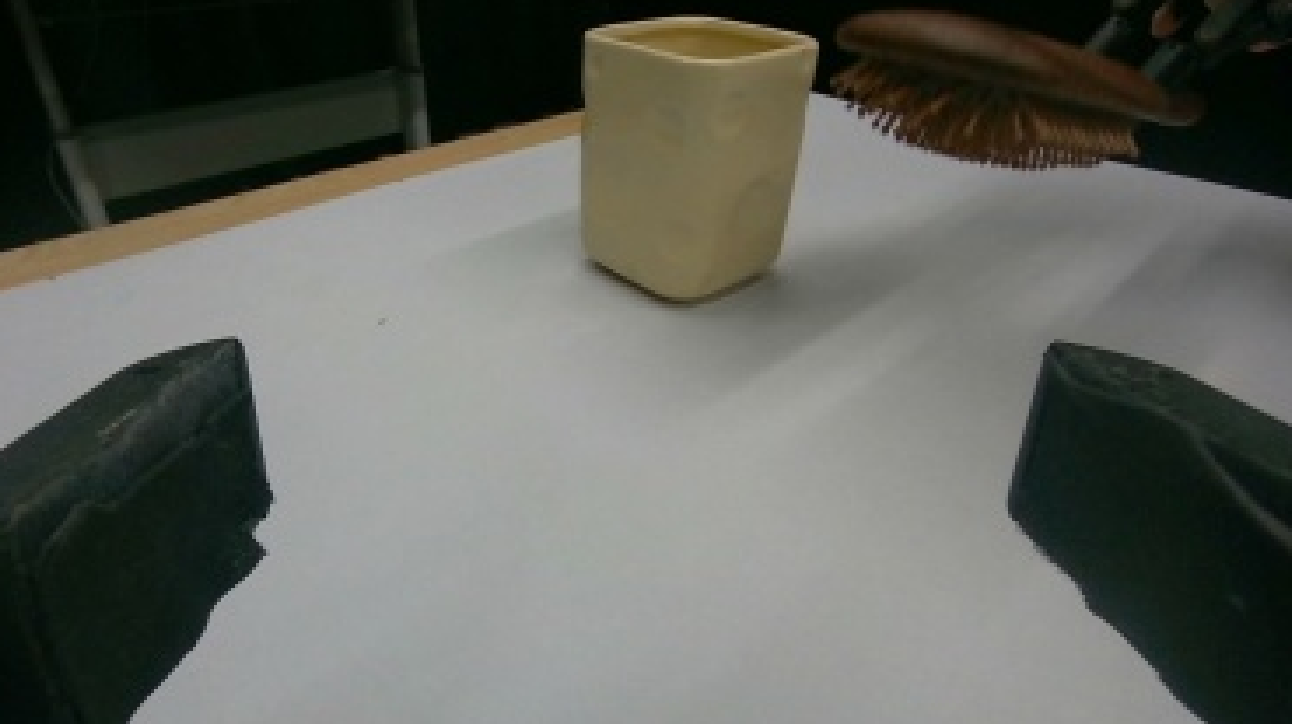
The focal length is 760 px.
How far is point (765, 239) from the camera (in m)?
0.360
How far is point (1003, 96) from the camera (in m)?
0.290
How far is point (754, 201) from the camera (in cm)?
33.9
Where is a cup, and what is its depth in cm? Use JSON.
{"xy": [695, 78], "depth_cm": 29.3}
